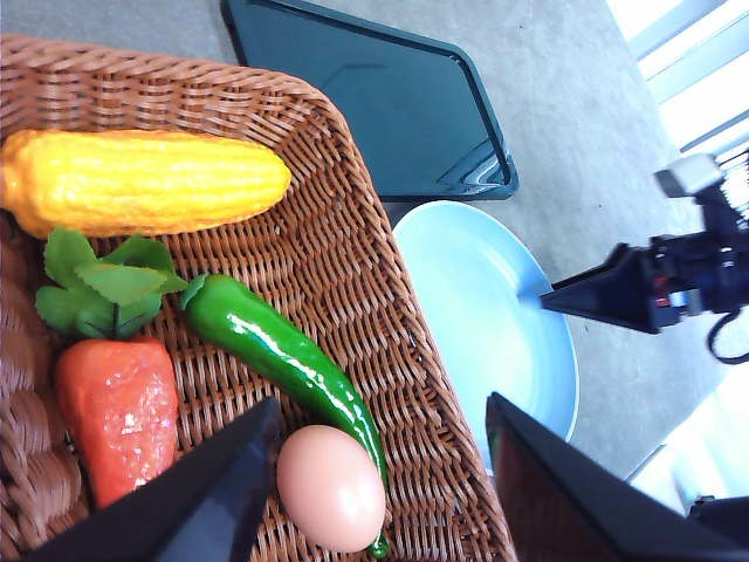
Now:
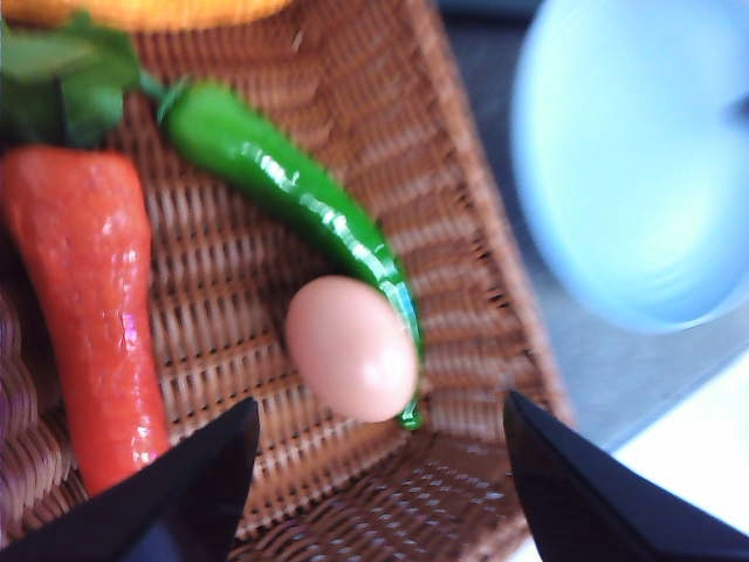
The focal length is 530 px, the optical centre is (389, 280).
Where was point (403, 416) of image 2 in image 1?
[374, 545]
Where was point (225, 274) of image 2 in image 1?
[223, 427]
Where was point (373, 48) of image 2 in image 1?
[335, 239]
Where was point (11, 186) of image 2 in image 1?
[77, 374]
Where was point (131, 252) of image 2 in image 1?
[166, 419]
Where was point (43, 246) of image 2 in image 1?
[100, 419]
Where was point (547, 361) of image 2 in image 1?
[487, 486]
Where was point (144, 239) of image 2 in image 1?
[174, 406]
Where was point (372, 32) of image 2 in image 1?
[334, 228]
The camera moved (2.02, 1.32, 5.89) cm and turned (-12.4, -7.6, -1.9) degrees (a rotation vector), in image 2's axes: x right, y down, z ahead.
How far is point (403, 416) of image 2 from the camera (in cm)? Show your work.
Same point in image 1: (374, 545)
Lens distortion: small
Without the rotation = (374, 545) rotated by (12.4, 7.6, 1.9) degrees = (437, 415)
Disparity in x = 437 − 403 = 34 px
Pixels from centre = 437 − 389 = 48 px
Depth = (focal length × move right − pixels from centre × move ahead) / disparity = (530 × 2.02 − 48 × 5.89) / 34 = (1070.6 − 282.72) / 34 = 787.88 / 34 = 23.2 cm
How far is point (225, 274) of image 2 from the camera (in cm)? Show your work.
Same point in image 1: (223, 427)
Lens distortion: small
Without the rotation = (223, 427) rotated by (12.4, 7.6, 1.9) degrees = (299, 302)
Disparity in x = 299 − 225 = 74 px
Pixels from centre = 299 − 389 = -90 px
Depth = (focal length × move right − pixels from centre × move ahead) / disparity = (530 × 2.02 − (-90) × 5.89) / 74 = (1070.6 − (-530.1)) / 74 = 1600.7 / 74 = 21.6 cm
